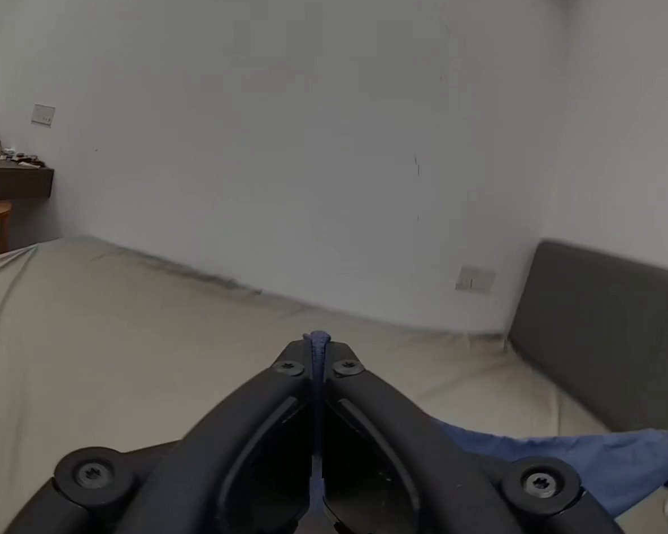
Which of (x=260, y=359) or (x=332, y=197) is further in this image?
(x=332, y=197)

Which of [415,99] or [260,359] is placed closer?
[260,359]

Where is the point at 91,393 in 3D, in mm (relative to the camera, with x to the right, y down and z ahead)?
(-447, 266, 476)

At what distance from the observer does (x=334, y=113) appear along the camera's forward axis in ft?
3.661

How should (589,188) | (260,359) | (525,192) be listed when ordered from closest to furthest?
(260,359), (589,188), (525,192)

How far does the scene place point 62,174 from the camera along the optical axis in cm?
110.5

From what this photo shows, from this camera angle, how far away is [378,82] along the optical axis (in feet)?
3.584

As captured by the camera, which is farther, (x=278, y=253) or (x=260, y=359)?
(x=278, y=253)

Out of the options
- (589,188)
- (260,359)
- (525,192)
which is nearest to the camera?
(260,359)

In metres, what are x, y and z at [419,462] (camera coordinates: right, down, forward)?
(0.018, 0.042, 0.060)

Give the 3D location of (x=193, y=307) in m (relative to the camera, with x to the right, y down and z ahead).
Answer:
(-0.446, 0.143, 0.974)

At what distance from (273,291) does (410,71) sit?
1.044 metres

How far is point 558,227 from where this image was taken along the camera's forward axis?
118.3 centimetres

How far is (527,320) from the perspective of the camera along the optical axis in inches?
48.54

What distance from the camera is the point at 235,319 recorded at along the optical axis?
3.254 ft

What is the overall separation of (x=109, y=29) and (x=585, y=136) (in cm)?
221.2

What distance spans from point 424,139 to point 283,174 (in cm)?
57.2

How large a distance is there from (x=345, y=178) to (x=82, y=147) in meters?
1.194

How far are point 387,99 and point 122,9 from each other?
1318 mm

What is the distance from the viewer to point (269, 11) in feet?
3.248

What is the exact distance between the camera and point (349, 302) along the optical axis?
4.294 ft

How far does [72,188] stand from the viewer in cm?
112.6

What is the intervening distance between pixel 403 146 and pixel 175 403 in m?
1.116
